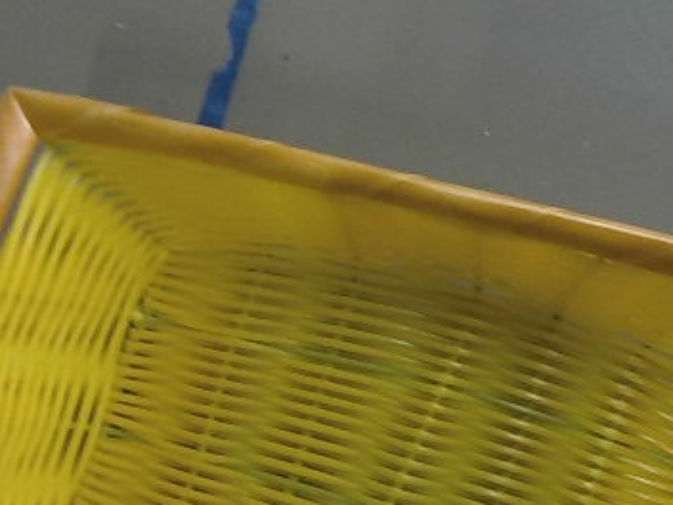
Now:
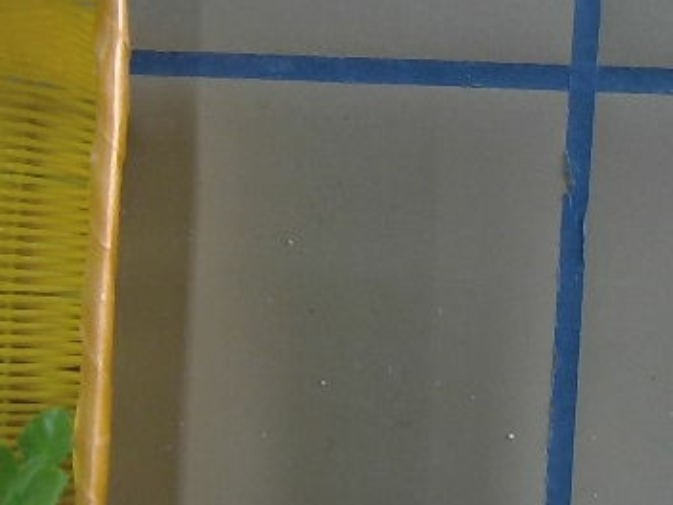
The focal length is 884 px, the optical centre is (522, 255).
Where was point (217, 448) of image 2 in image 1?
out of view
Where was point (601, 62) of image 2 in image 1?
out of view
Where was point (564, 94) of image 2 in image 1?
out of view
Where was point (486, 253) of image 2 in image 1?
out of view
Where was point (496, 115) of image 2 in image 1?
out of view
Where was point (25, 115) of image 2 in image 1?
[631, 376]
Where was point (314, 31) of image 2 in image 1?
out of view
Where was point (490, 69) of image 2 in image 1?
out of view
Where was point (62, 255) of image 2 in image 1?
out of view
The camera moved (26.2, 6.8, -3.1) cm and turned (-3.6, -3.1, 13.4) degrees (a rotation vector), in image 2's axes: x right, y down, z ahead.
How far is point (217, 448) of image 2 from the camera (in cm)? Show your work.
In image 1: out of view, so can't triangulate
Depth by eye ≈ 35.5 cm
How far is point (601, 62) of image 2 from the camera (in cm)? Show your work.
In image 1: out of view, so can't triangulate
Depth by eye ≈ 34.3 cm
